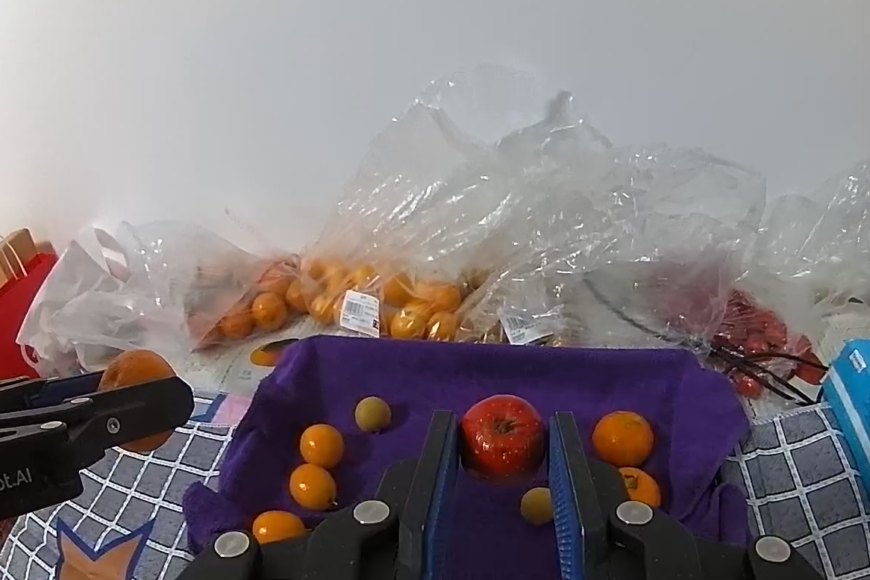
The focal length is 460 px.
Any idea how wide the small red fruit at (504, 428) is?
The small red fruit at (504, 428) is roughly 2.0 cm across.
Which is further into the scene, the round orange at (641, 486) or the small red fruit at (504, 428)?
Of the round orange at (641, 486) and the small red fruit at (504, 428), the camera is farther from the round orange.
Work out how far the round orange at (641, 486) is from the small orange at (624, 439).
Between the round orange at (641, 486) and the small orange at (624, 439), the distance is 4.3 cm.
